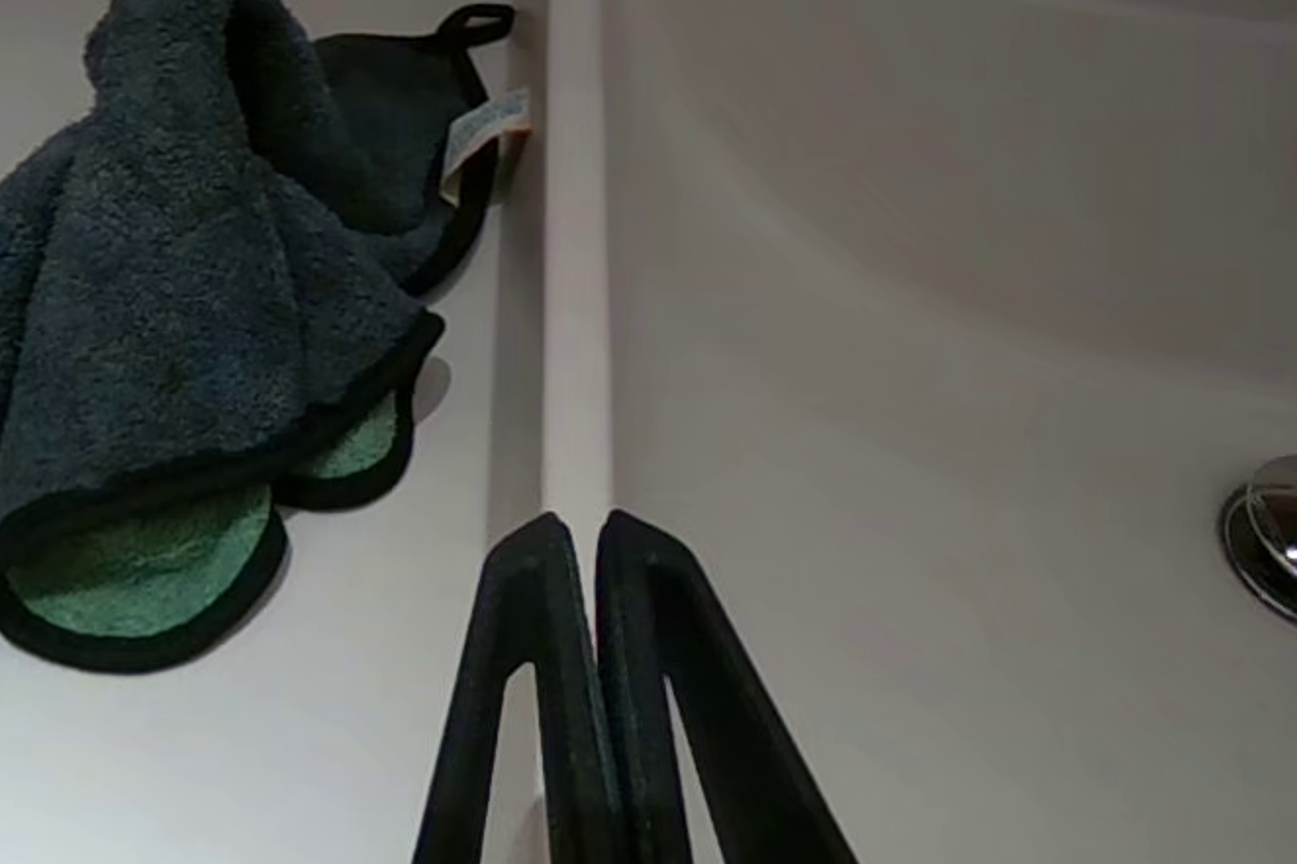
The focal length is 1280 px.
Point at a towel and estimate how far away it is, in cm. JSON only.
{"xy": [134, 365], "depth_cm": 29.5}
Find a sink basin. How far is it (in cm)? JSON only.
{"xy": [1023, 277], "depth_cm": 47.2}
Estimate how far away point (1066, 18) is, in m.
0.425
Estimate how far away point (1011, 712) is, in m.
0.374
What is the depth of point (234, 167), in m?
0.301
